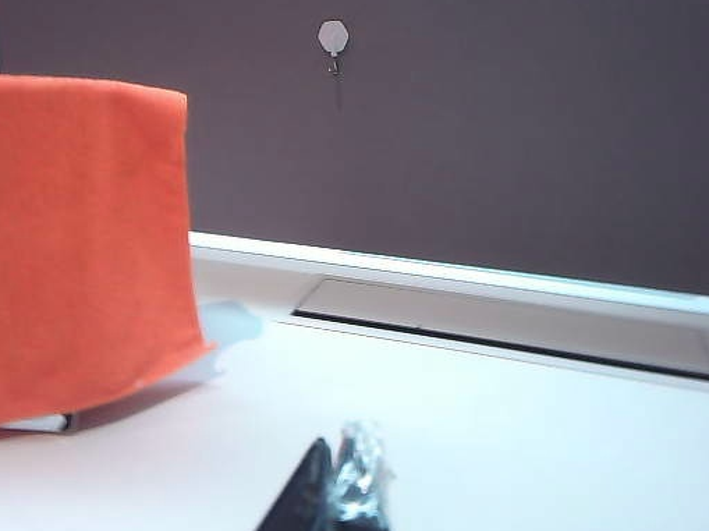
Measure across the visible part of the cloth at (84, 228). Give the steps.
Actual span ≈ 21.8 cm
Endpoints: (84, 80), (84, 410)
Span in the image = 410 - 80 = 330 px
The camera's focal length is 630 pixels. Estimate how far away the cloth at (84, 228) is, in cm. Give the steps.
Depth = focal length * actual span / span in the image = 630 * 21.8 / 330 = 41.6 cm
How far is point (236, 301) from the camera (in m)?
0.614
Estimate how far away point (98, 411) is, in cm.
44.1
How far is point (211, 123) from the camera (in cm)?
69.3
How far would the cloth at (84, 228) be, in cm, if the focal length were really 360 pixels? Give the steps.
Depth = focal length * actual span / span in the image = 360 * 21.8 / 330 = 23.8 cm
